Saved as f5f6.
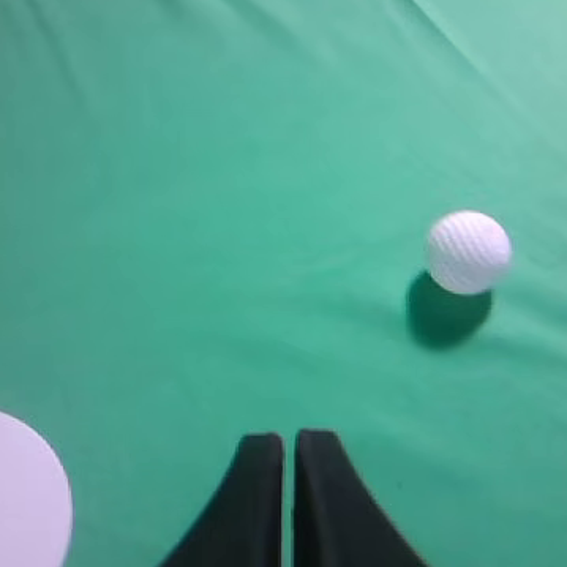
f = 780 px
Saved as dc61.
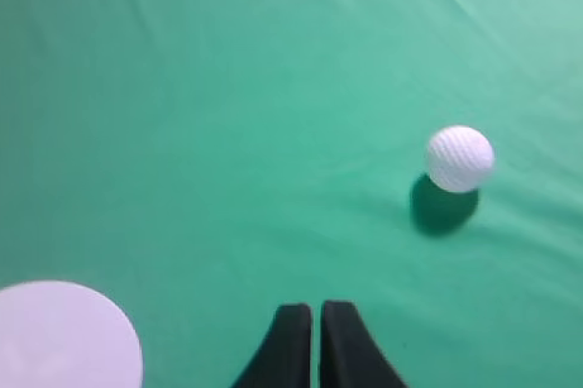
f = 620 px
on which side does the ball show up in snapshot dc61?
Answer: right
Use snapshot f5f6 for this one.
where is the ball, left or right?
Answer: right
